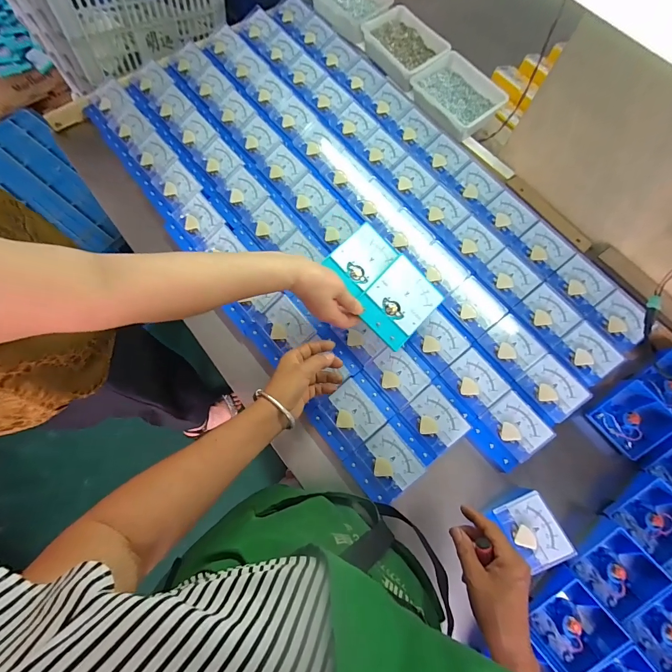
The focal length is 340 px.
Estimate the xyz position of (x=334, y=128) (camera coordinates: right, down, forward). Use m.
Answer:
(-0.001, -0.434, 0.726)

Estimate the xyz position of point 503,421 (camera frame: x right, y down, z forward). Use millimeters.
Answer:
(261, 133, 527)

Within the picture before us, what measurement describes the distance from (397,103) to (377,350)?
0.55 m

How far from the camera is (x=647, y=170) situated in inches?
20.32

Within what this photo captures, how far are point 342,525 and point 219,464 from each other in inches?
5.85

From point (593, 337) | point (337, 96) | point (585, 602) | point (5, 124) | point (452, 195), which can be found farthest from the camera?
point (5, 124)

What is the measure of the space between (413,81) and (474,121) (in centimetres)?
15.4

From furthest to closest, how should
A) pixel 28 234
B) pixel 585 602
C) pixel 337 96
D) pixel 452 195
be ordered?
pixel 337 96, pixel 452 195, pixel 585 602, pixel 28 234

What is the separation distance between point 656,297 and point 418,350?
36.8cm

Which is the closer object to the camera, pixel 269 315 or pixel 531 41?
pixel 269 315

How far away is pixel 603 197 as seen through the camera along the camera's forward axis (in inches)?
23.17

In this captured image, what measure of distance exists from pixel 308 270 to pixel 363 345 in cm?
18.4

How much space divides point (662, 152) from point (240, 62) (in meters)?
0.81

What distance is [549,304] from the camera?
59.2 cm

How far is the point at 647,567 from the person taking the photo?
47.6cm

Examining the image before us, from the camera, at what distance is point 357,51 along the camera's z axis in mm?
782

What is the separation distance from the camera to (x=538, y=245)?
63.2 cm

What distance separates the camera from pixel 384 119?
73.1 cm

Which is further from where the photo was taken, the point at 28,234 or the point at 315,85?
the point at 315,85

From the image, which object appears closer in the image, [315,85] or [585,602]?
[585,602]

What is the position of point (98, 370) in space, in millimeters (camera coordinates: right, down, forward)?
(-347, 51, 510)

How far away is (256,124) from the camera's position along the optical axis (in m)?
0.71

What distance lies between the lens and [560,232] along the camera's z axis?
2.103ft
